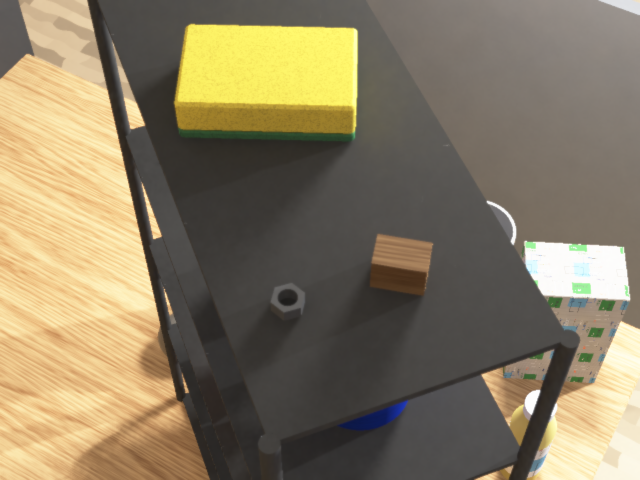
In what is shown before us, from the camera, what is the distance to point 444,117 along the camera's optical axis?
1.567 m

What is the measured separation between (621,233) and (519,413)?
59.1 centimetres

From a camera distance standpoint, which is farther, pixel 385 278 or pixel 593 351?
pixel 593 351

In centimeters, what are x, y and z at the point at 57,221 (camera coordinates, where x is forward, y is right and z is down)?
(131.4, -32.1, -2.3)

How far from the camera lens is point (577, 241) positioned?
5.296ft

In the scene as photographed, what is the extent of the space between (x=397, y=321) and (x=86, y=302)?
757 mm

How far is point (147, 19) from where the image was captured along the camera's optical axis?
2.255ft

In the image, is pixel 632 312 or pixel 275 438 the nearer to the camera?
pixel 275 438

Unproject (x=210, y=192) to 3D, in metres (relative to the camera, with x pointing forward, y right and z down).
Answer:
(0.605, -0.062, -0.027)

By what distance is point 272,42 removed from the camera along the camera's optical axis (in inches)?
24.96

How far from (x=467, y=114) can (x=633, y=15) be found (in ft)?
1.068

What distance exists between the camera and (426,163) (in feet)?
2.026

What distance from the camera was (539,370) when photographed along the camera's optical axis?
1.169 metres

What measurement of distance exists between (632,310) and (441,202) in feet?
3.775

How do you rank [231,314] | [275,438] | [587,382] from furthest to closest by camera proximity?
[587,382]
[231,314]
[275,438]

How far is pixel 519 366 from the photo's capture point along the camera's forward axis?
1165mm

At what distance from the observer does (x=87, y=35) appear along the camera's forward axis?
2446mm
